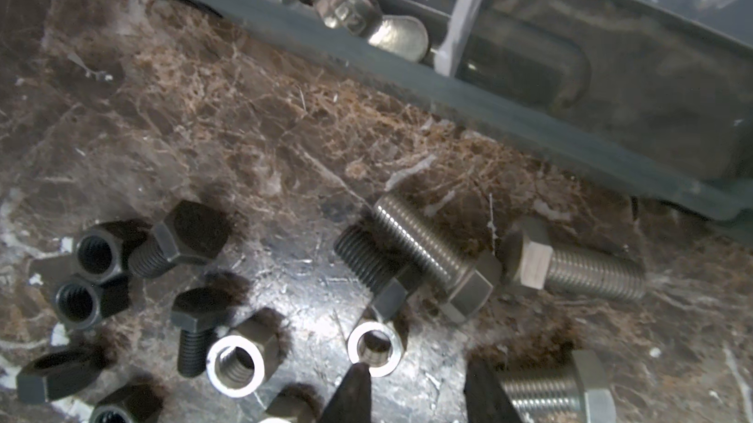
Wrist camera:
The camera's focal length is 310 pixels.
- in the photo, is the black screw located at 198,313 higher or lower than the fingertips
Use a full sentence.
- The black screw located at 198,313 is higher in the photo.
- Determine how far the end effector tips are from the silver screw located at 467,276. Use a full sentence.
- The Euclidean distance from the gripper fingertips to the silver screw located at 467,276 is 33 millimetres.
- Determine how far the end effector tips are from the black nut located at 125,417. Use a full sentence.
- The Euclidean distance from the gripper fingertips to the black nut located at 125,417 is 129 millimetres.
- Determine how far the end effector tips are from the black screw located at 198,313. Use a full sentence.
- The Euclidean distance from the gripper fingertips to the black screw located at 198,313 is 87 millimetres.
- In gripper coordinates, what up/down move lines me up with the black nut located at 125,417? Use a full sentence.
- The TCP, moving up or down in the gripper frame to center on the black nut located at 125,417, needs to go 43 millimetres down.
